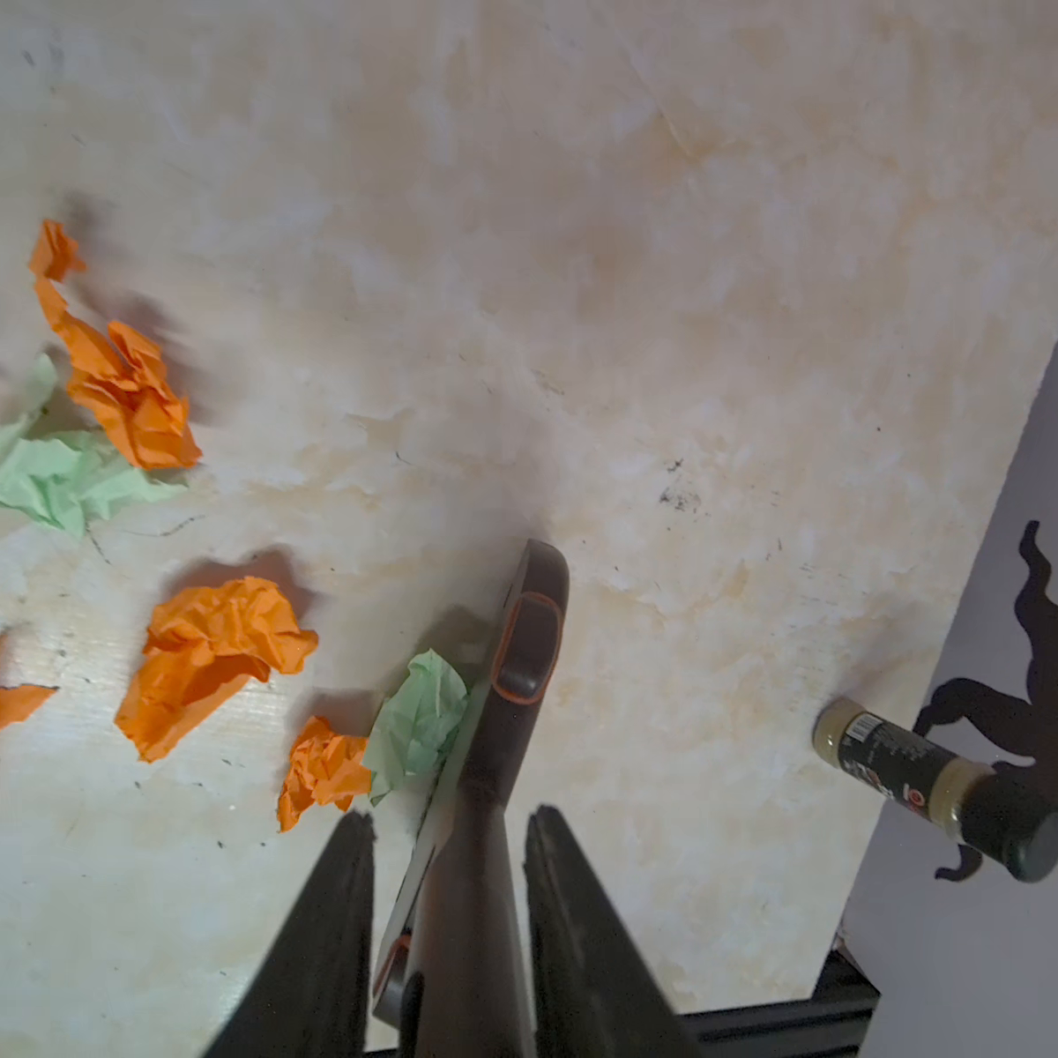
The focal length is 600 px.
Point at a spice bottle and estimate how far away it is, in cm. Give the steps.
Pixel: (999, 817)
Edges: (922, 816), (958, 756)
Span in the image = √((958 − 922)² + (816 − 756)²) = 70 px
Physical span ≈ 3.5 cm
Distance = focal length × physical span ÷ span in the image = 600 × 3.5 ÷ 70 = 30.0 cm
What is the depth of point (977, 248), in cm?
34.3
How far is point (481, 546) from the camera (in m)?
0.266
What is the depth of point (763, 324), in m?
0.298
